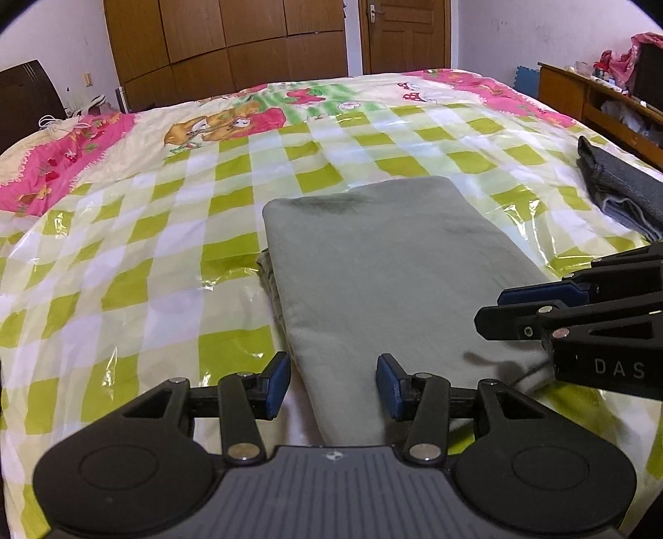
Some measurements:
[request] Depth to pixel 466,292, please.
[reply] ~20.3 centimetres
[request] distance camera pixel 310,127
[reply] ~52.1 centimetres
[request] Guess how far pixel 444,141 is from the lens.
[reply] ~44.8 centimetres
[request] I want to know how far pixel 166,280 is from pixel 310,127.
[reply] ~40.6 centimetres
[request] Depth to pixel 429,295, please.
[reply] ~20.1 centimetres
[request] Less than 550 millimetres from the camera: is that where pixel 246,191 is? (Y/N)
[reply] Y
